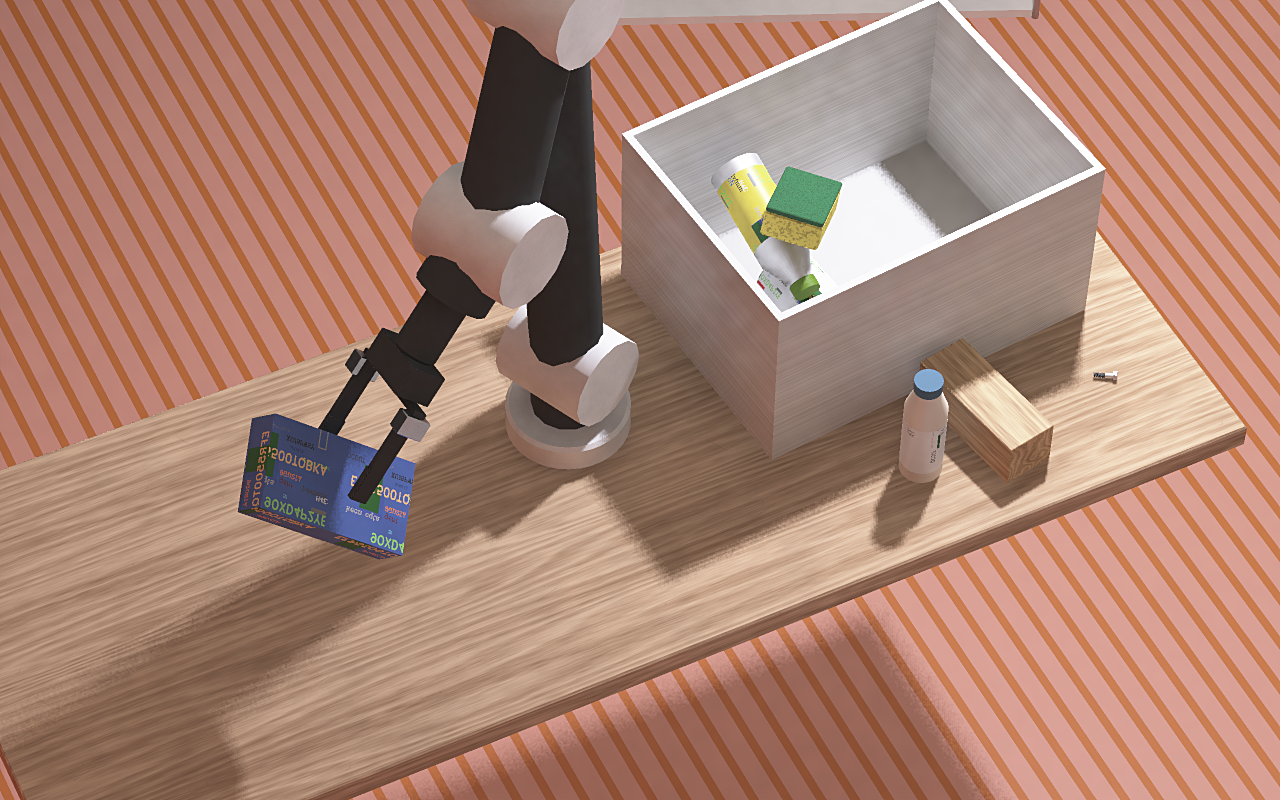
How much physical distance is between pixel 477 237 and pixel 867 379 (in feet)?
1.98

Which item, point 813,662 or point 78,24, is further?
point 78,24

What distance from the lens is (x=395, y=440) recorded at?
3.67 meters

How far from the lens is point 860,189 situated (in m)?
4.31

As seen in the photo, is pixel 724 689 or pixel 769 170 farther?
pixel 724 689

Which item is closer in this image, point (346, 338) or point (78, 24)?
point (346, 338)

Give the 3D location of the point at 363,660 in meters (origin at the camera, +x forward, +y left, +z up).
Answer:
(3.898, 0.275, -0.259)

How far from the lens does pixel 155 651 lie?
3904mm

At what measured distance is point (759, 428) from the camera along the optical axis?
4060 mm

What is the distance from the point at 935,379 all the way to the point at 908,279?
0.348ft

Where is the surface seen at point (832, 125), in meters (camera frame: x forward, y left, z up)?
(4.238, -0.208, 0.297)

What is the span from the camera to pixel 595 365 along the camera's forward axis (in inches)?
155.52

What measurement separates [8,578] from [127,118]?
1.72 metres

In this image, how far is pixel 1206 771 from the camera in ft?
15.98

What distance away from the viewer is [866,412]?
4.10m

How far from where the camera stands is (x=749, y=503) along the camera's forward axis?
4029mm

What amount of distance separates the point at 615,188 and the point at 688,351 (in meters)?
1.37
